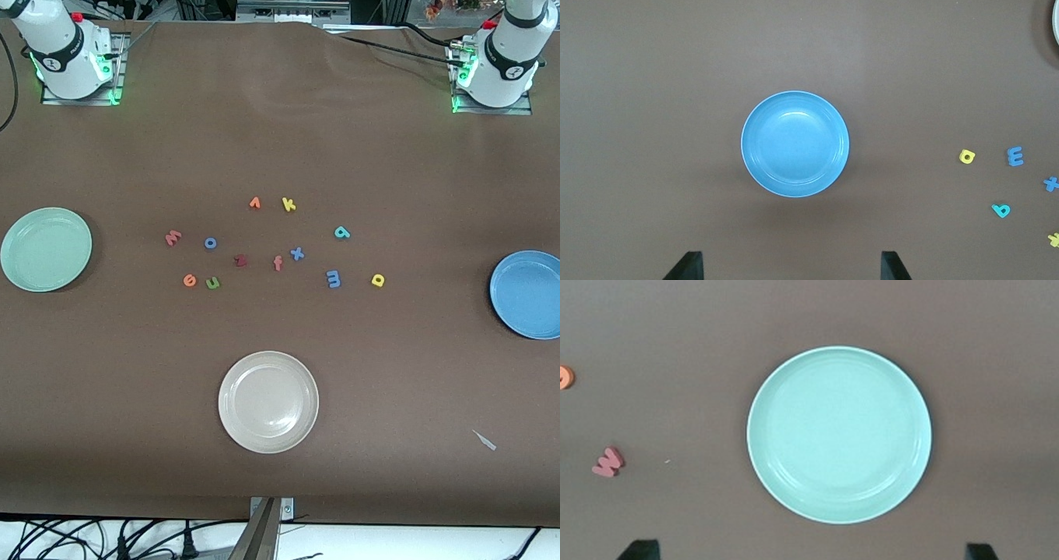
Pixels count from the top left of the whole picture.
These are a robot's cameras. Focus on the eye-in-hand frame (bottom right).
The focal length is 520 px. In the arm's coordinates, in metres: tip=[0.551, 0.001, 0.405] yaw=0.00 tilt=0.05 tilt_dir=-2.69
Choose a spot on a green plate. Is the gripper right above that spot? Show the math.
Green plate: pixel (840, 432)
Where the gripper would land: (854, 371)
Error right in the picture ≈ -0.016 m
Error up in the picture ≈ -0.069 m
Picture right, in the arm's axes = (cos(yaw), sin(yaw)) = (cos(0.00), sin(0.00)) = (1.000, 0.000)
Picture up, in the arm's axes = (-sin(yaw), cos(yaw)) = (0.000, 1.000)
Move = error right × picture right + error up × picture up = -0.016 × (1.000, 0.000) + (-0.069) × (0.000, 1.000) = (-0.016, -0.069) m
Target = tip + move = (0.551, 0.001) + (-0.016, -0.069) = (0.535, -0.068) m
Length of the move = √((-0.016)² + (-0.069)²) = 0.071 m
Lined up (within 0.02 m)? 0.071 ≥ 0.02, so no
